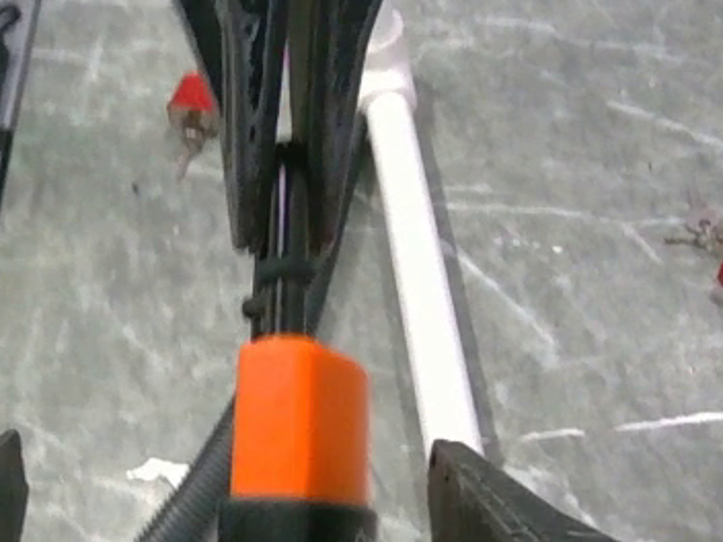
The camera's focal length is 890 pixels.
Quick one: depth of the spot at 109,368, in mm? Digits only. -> 463
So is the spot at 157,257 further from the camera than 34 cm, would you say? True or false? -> True
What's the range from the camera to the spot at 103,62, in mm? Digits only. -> 605
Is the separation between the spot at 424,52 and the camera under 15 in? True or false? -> False
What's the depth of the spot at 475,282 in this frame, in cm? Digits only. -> 46.3
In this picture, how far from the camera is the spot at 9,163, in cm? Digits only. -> 56.6
